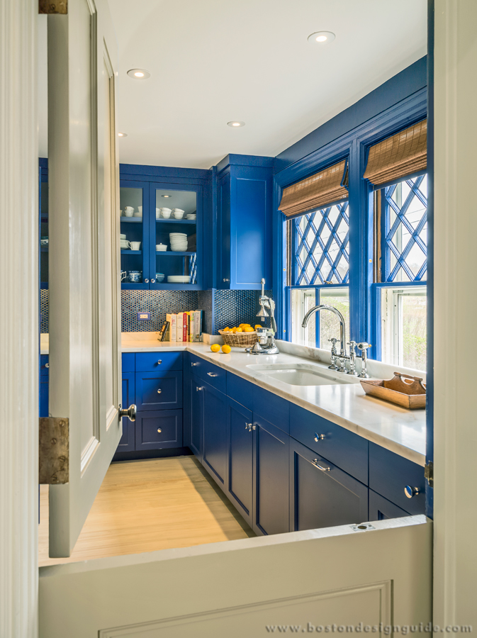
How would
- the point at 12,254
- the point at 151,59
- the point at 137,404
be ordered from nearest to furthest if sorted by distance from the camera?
the point at 12,254 < the point at 151,59 < the point at 137,404

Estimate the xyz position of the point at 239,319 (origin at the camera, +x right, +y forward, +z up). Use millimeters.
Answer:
(7, 4559, -3)

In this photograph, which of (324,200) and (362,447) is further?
(324,200)

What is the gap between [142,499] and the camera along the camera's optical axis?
324cm

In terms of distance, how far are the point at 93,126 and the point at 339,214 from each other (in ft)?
8.03

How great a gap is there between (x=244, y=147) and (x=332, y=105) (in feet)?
3.42

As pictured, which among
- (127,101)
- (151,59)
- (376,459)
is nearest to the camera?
(376,459)

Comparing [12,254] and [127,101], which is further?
[127,101]

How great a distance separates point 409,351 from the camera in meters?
2.58

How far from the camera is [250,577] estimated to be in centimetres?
80

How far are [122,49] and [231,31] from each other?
0.56m

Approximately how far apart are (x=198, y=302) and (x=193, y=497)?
218 cm

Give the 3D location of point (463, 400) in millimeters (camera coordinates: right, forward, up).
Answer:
(395, 836, -144)

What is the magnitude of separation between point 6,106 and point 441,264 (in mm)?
750

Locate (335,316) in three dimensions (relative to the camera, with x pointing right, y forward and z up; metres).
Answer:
(0.67, 3.28, 0.02)

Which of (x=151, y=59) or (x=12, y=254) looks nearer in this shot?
(x=12, y=254)

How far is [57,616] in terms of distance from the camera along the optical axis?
2.34ft

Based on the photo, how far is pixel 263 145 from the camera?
3.78 meters

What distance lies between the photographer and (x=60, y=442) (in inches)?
28.5

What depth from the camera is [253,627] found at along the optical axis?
802 millimetres

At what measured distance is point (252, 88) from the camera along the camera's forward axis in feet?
8.92

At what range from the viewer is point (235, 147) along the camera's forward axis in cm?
382

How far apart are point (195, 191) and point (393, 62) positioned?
8.18 feet
